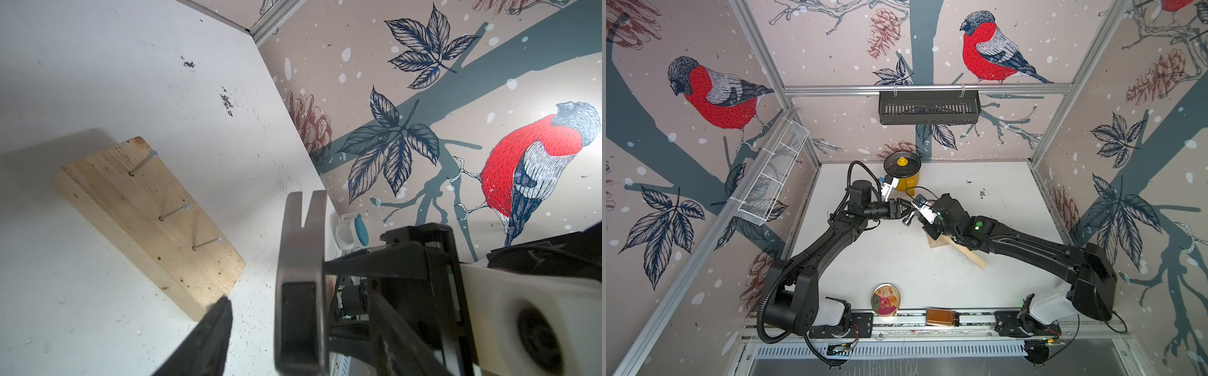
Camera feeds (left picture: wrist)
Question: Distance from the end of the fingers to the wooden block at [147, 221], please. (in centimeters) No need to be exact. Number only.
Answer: 20

